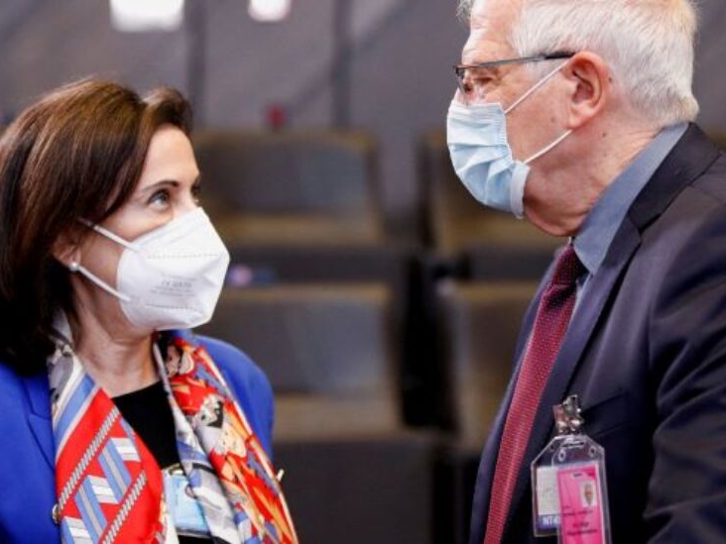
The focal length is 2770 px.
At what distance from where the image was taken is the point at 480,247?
851 cm

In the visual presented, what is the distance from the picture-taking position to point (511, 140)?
12.1 feet

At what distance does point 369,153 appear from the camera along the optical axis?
9591 millimetres

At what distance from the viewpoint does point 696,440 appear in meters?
2.92

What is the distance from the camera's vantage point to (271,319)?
7.62m

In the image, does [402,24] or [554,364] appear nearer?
[554,364]

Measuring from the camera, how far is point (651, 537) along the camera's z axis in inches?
119

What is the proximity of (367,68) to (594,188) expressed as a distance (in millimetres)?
7665

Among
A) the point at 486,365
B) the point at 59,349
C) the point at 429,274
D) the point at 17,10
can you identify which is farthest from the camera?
the point at 17,10

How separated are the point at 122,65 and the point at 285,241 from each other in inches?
82.7

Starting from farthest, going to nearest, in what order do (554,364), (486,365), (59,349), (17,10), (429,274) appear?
(17,10)
(429,274)
(486,365)
(59,349)
(554,364)

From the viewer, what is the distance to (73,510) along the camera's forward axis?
3.88 m

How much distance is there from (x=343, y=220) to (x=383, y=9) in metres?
1.88

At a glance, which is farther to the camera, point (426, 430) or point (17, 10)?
point (17, 10)

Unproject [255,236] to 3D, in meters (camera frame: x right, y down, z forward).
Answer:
(-0.36, -0.12, 9.25)

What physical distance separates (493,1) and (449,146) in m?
0.33

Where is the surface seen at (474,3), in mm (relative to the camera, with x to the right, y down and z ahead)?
(156, -376, 3874)

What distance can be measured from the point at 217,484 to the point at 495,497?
65 cm

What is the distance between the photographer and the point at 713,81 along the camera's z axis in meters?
11.0

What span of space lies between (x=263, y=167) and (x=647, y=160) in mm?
6136

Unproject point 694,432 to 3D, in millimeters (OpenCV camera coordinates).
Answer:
(351, 170, 2926)

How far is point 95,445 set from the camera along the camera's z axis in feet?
13.1

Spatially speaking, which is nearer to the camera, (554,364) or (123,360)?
(554,364)
